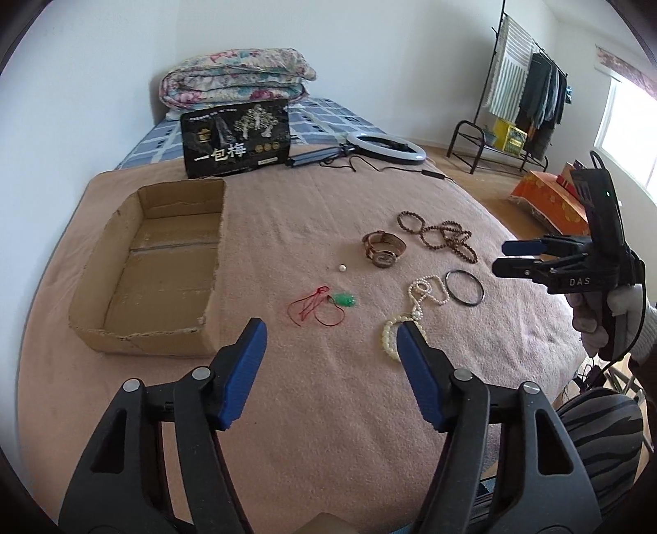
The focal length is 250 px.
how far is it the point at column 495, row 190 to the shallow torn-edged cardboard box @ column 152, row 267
205.9 cm.

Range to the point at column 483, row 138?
151.8 cm.

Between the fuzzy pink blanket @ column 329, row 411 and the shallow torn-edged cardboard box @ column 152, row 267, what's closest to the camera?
The fuzzy pink blanket.

